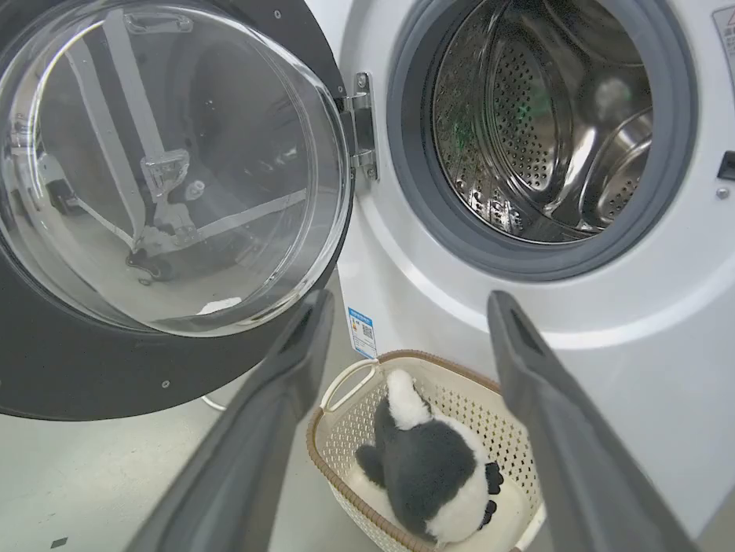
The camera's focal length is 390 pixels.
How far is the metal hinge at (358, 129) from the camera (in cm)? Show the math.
Actual size ≈ 12.7 cm
Edge pixels: (354, 77), (362, 173)
Size in the image = sqrt((362 - 354)^2 + (173 - 77)^2) = 96 px
Distance = focal length * actual size / size in the image = 390 * 12.7 / 96 = 51.6 cm
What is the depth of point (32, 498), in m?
0.60
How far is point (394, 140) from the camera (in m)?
0.51
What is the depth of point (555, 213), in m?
0.78
